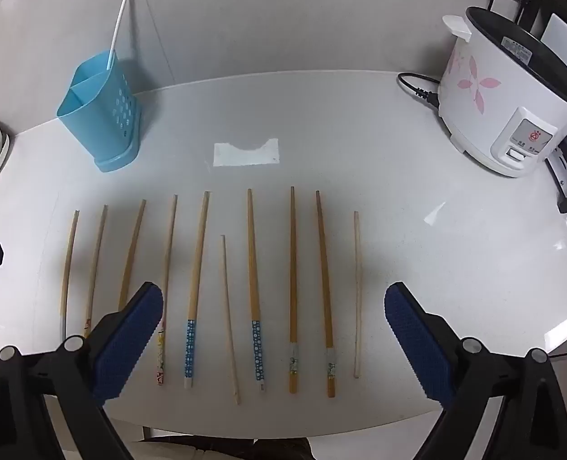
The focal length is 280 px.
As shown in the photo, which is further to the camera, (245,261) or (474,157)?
(474,157)

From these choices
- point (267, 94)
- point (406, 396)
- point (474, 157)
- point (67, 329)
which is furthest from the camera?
point (267, 94)

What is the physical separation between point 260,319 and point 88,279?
23.6 cm

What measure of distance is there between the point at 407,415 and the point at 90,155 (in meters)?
0.59

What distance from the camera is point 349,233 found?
323 mm

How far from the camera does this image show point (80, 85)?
0.963 feet

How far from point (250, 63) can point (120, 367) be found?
0.48 m

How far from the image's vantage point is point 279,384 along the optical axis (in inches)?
10.11

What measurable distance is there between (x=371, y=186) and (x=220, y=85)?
315 millimetres

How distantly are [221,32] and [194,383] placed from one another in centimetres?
49.2

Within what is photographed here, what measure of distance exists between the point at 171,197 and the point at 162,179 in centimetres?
3.5

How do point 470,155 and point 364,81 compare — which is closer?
point 470,155

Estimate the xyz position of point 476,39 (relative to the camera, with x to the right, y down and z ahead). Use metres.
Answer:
(0.248, -0.233, 0.224)

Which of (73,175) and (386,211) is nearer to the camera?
(386,211)

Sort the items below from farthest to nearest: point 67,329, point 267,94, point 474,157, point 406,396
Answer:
point 267,94 > point 474,157 > point 67,329 > point 406,396

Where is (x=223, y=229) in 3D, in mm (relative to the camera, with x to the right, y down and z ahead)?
(-72, 0, 328)

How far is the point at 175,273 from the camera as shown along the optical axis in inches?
12.09

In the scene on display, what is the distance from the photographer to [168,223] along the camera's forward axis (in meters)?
0.33

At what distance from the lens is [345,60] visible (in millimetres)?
422

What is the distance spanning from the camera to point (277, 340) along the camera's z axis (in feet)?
0.91

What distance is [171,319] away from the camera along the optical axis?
0.28 meters

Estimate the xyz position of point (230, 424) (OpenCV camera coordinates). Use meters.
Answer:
(-0.053, 0.206, 0.238)

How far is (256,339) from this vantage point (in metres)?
0.28
